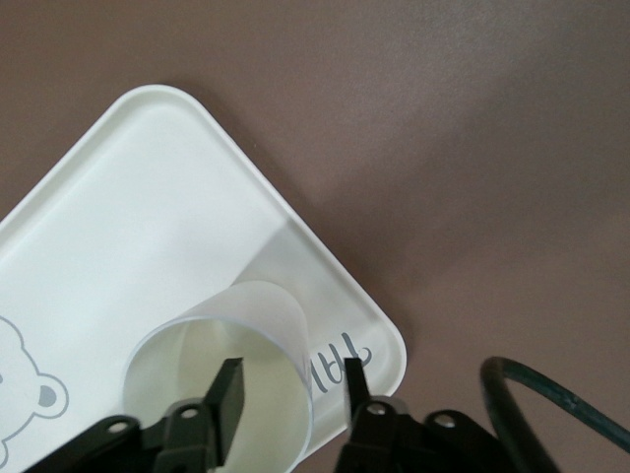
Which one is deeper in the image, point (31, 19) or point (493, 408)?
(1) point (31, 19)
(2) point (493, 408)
(1) point (31, 19)
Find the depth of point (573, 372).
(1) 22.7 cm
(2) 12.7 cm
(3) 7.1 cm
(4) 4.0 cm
(1) 22.7 cm
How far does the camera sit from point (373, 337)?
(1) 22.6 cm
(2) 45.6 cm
(1) 22.6 cm
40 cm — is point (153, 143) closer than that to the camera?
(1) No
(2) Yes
(2) Yes
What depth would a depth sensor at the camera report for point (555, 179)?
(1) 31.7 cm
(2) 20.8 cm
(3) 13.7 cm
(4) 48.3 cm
(2) 20.8 cm
